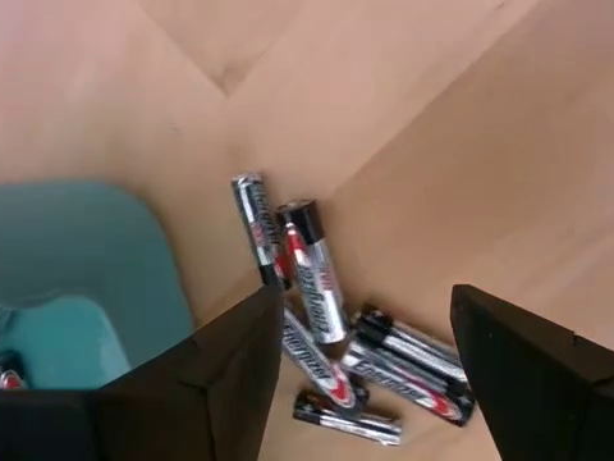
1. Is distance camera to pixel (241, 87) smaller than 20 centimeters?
Yes.
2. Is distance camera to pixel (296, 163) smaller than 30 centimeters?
Yes.
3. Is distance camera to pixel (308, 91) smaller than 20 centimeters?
Yes.
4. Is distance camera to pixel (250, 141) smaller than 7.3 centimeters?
No.
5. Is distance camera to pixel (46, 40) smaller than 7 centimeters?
No.
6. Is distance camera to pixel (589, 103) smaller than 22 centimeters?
Yes.
